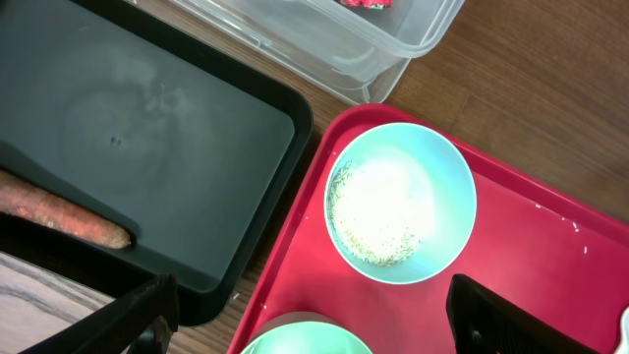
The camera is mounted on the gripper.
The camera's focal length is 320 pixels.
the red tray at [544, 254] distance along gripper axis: 6.7 inches
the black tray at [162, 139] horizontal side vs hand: left
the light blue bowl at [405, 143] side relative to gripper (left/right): right
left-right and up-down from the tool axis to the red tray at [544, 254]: right by 8.7 inches / down by 5.0 inches
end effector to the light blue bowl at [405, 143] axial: 6.9 inches
